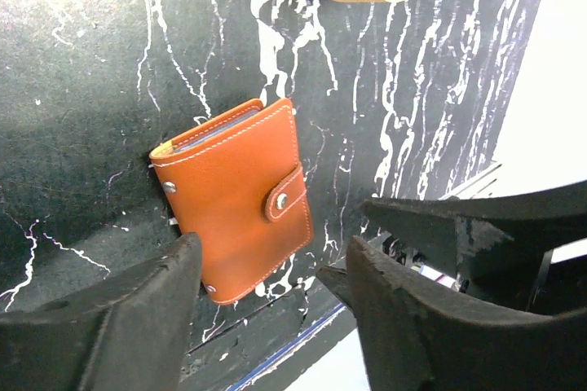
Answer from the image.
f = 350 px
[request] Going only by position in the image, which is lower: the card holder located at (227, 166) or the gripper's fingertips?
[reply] the gripper's fingertips
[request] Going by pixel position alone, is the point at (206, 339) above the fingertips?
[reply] no
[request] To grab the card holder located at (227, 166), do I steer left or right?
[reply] left
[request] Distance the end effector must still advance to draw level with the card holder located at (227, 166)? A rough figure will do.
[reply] roughly 0.04 metres
